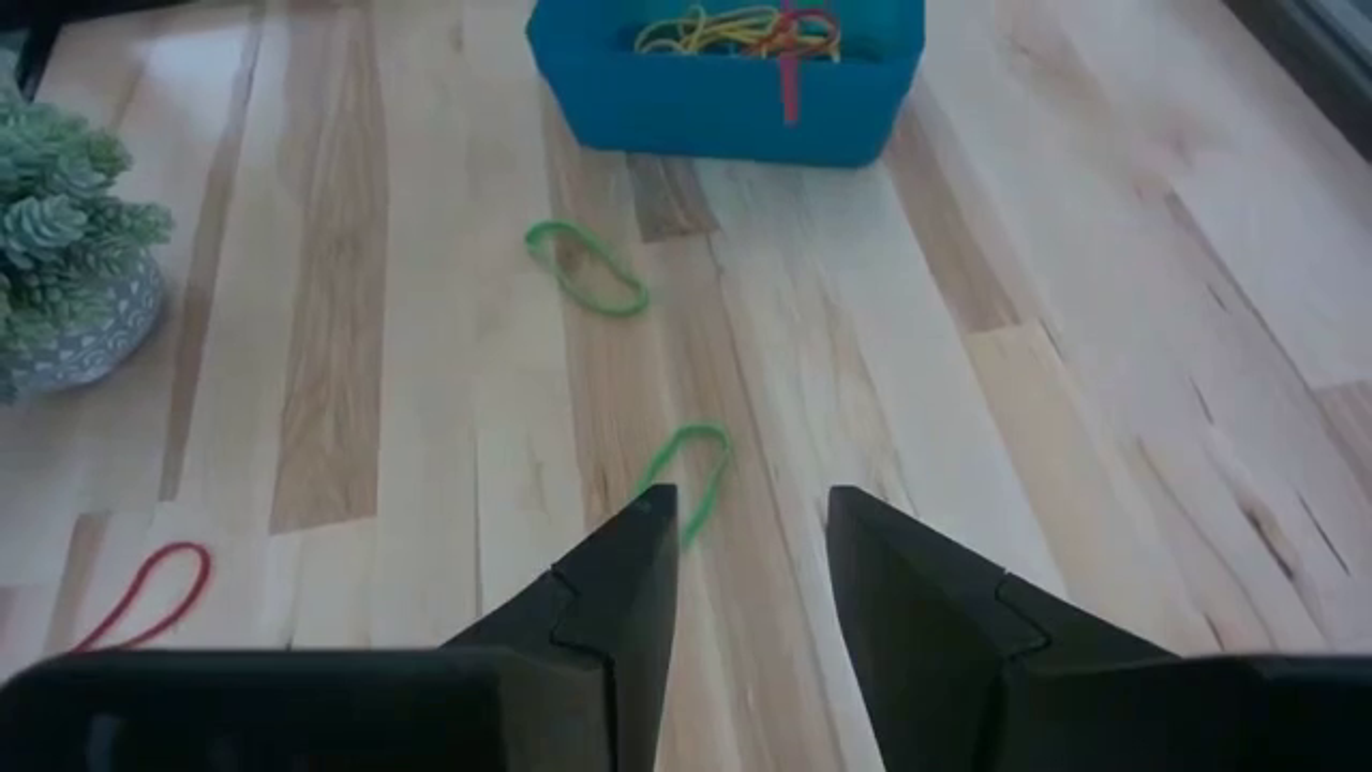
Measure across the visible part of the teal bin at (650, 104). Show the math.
Real size ≈ 17.1 cm
Edges: (549, 83), (910, 83)
Apparent size = 910 − 549 = 361 px
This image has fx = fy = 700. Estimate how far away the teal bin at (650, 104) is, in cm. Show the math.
Depth = focal length × real size / apparent size = 700 × 17.1 / 361 = 33.2 cm
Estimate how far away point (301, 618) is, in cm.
27.3
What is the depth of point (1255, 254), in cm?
32.0
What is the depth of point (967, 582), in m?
0.07
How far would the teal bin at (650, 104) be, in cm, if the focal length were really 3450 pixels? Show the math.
Depth = focal length × real size / apparent size = 3450 × 17.1 / 361 = 163.4 cm
